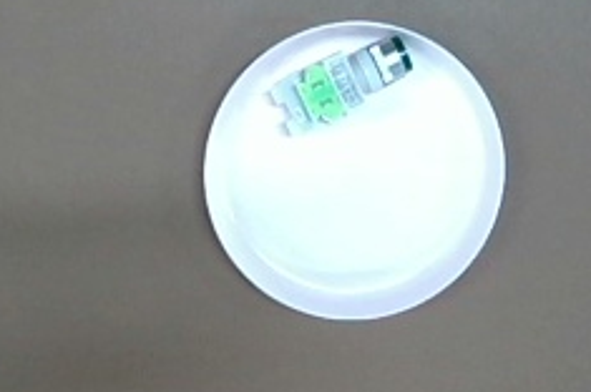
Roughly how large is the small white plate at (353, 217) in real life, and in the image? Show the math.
Actual span ~ 18.5 cm
Edge pixels: (204, 169), (504, 169)
Span in the image = 504 - 204 = 300 px
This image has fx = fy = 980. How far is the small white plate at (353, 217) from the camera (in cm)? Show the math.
Distance = focal length * actual span / span in the image = 980 * 18.5 / 300 = 60.4 cm
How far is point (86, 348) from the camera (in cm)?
63.6
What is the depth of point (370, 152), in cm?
60.9
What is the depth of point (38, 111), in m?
0.607
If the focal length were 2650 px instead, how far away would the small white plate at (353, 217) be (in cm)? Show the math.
Distance = focal length * actual span / span in the image = 2650 * 18.5 / 300 = 163.4 cm
